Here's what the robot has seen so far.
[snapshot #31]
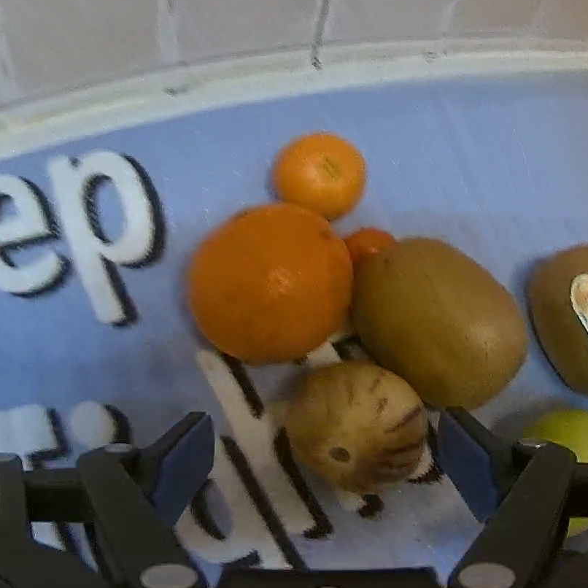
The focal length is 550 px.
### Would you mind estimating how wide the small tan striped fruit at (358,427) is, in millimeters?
Approx. 43 mm

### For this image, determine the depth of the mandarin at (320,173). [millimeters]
Approx. 219 mm

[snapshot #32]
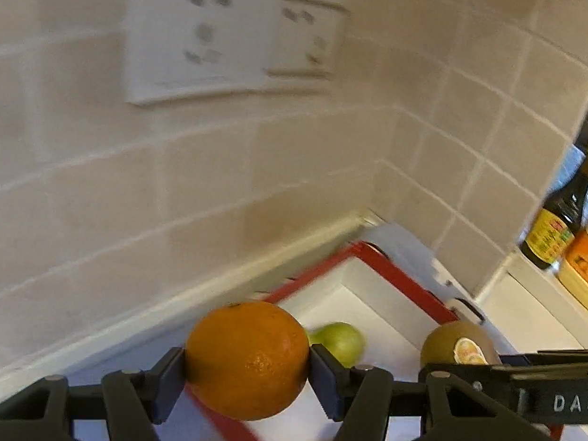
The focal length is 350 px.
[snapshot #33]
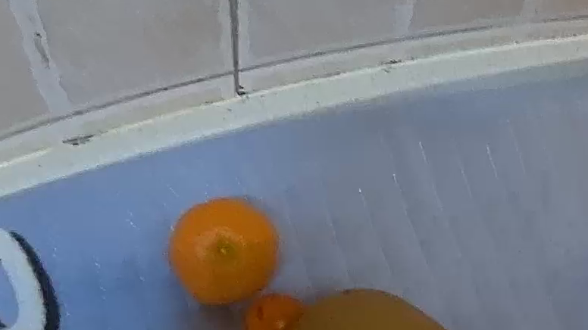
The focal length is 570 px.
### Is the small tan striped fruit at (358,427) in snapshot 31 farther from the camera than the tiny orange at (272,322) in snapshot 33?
No

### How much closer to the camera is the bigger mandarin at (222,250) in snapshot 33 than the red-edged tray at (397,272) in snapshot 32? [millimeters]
138 mm

